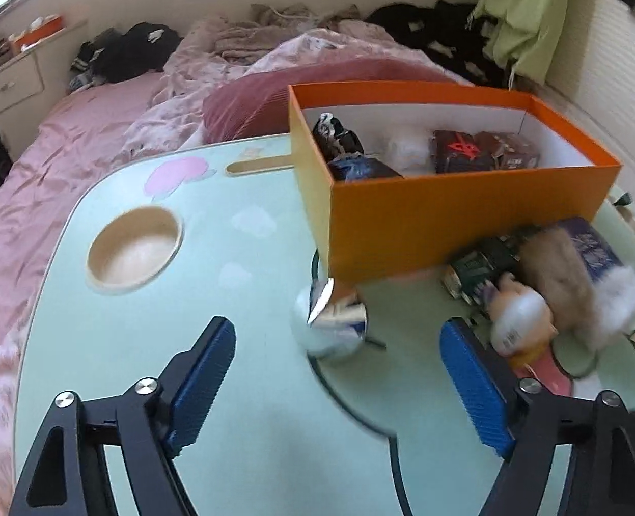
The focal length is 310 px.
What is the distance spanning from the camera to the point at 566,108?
743mm

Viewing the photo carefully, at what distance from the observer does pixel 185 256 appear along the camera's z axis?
7.28 inches

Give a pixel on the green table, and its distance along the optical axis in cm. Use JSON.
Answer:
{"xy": [255, 448], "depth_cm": 11.5}

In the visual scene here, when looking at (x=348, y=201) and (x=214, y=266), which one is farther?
(x=214, y=266)

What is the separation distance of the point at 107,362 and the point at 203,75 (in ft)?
2.756

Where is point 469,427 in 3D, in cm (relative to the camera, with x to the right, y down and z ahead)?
(6.8, 7.9, 11.6)

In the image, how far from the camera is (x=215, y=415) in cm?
12.4

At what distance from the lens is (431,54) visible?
0.954 m

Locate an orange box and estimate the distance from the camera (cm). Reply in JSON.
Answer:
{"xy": [464, 214], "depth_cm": 14.4}

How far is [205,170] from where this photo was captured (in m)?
0.247

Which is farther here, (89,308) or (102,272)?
(102,272)

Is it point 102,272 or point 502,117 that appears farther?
point 502,117

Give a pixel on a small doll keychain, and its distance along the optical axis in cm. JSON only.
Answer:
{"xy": [520, 320], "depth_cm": 11.7}

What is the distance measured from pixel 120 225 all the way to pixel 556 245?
0.285m

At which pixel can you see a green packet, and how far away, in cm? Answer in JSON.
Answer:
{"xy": [479, 269], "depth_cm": 14.9}

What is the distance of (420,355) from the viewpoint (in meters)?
0.142

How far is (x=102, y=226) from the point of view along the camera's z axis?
0.671ft

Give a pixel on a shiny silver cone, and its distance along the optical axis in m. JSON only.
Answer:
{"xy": [332, 320], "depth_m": 0.125}

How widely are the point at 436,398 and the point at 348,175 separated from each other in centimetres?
12.0

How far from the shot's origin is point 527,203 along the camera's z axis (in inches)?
5.80

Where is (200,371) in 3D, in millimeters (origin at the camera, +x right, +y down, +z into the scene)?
(-33, 32, 81)

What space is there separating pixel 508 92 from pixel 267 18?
1.097 m
